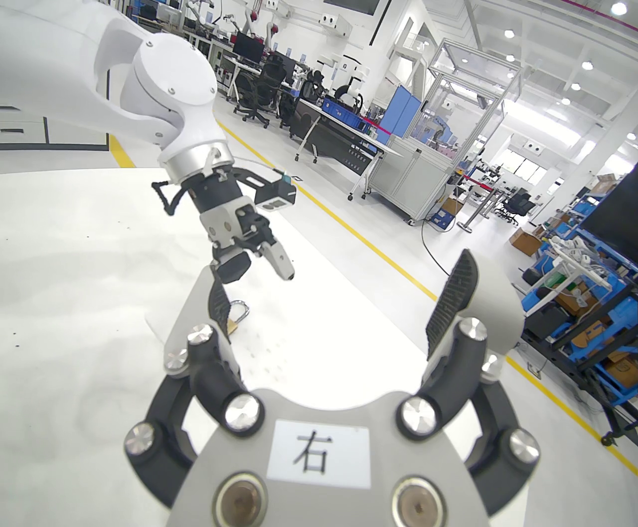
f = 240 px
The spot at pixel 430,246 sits 3.02 metres from the camera.
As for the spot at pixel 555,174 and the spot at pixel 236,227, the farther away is the spot at pixel 555,174.
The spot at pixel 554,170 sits 5.15 metres from the camera.
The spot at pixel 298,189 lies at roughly 2.75 metres from the camera.
